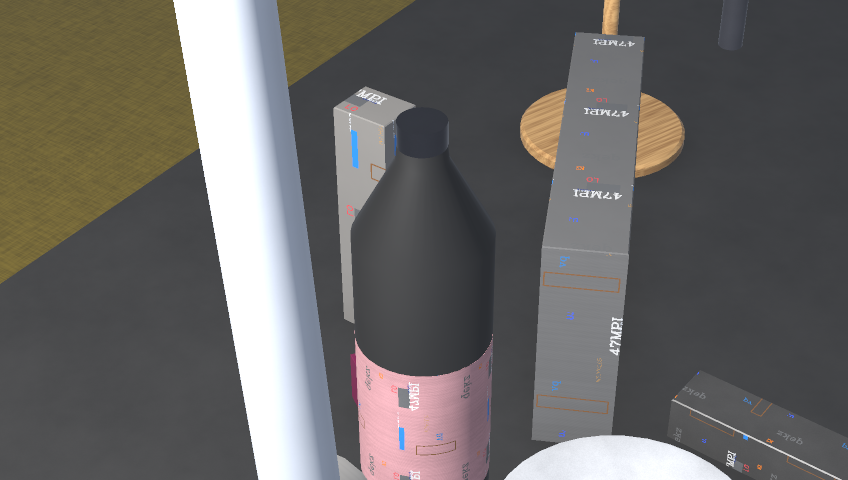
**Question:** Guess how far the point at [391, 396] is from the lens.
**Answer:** 88.9 cm.

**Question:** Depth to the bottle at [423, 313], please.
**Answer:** 84.3 cm.

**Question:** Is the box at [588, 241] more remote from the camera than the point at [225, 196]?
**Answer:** Yep.

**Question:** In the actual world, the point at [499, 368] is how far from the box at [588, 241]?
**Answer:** 19.9 cm.

